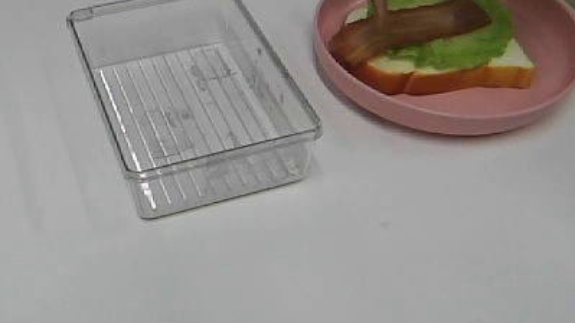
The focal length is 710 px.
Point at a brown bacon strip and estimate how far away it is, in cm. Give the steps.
Location: (360, 39)
Opposite edges: (331, 50), (478, 6)
Apparent size = sqrt((478 - 331)**2 + (50 - 6)**2) = 153 px
Physical size ~ 12.3 cm
Distance from the camera = focal length * physical size / apparent size = 710 * 12.3 / 153 = 57.1 cm
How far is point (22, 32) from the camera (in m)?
0.610
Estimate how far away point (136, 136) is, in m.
0.527
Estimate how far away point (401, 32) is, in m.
0.551
